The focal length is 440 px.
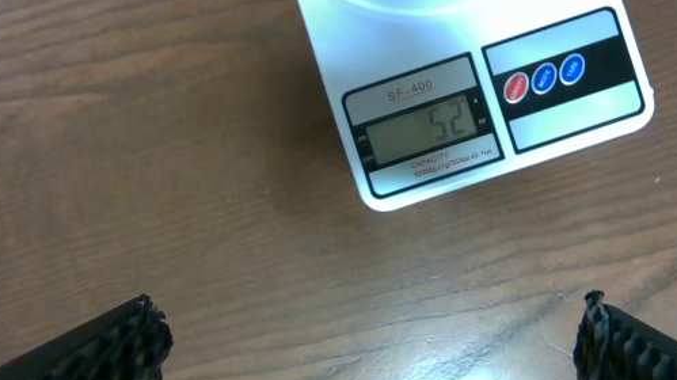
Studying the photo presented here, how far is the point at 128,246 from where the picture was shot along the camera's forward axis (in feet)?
0.82

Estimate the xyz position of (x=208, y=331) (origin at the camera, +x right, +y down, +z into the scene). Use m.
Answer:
(-0.068, 0.075, 0.240)

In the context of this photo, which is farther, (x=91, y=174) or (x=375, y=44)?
(x=91, y=174)

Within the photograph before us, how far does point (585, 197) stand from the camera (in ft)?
0.71

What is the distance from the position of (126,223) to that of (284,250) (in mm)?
90

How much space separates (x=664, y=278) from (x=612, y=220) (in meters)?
0.04

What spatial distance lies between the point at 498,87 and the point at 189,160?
0.554 ft

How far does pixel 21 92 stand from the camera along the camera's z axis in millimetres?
268

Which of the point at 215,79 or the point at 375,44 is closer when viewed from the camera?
the point at 375,44

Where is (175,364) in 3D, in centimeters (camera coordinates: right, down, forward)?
(-8.5, 9.2, 24.1)

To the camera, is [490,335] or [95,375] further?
[490,335]

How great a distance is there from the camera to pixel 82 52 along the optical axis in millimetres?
265

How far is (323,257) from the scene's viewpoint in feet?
0.77

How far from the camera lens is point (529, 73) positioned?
0.678 ft

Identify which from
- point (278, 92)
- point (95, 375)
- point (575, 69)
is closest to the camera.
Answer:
point (95, 375)

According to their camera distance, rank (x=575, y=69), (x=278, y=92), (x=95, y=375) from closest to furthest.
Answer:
(x=95, y=375) < (x=575, y=69) < (x=278, y=92)

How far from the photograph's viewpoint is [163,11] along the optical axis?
25.9 cm

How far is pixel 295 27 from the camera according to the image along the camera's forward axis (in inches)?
9.72

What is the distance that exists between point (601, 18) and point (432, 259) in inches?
5.74

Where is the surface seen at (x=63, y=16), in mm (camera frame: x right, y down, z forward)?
(-162, -102, 268)

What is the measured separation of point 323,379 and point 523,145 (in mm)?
155

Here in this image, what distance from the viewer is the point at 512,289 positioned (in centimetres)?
21.9

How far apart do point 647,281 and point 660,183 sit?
0.05 m
